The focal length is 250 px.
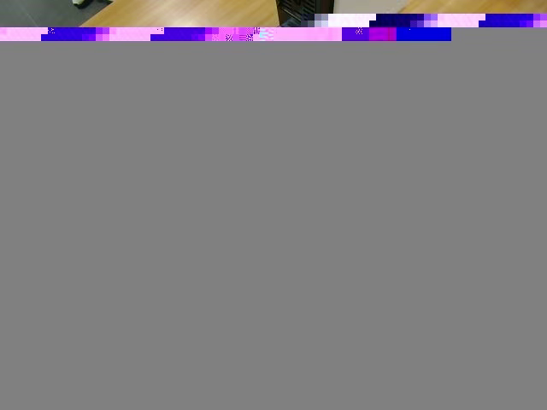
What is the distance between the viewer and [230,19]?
1.402 feet

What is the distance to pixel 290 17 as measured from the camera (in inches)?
13.87

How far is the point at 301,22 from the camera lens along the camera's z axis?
1.131 ft
